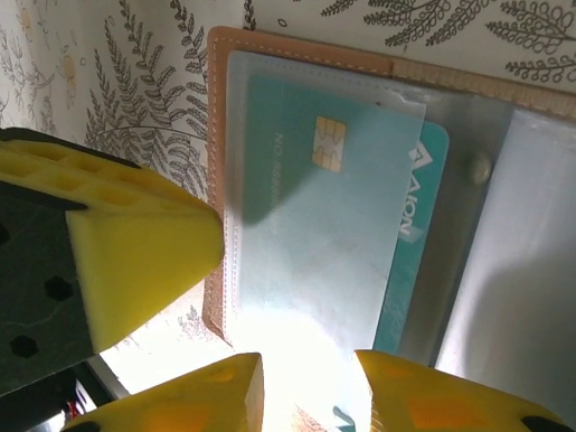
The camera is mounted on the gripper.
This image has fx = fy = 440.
nearest pick (pixel x=125, y=402, the teal credit card @ x=328, y=223): Pixel x=125, y=402
camera range to pixel x=496, y=313: 8.0 centimetres
farther target (the tan leather card holder @ x=551, y=262, the small gold chip @ x=330, y=146): The small gold chip
pixel x=170, y=26 depth beyond pixel x=96, y=288: 4.5 centimetres
closer to camera (pixel x=101, y=198 vs pixel x=502, y=175): Pixel x=502, y=175
viewer distance to pixel x=103, y=252: 9.7 centimetres
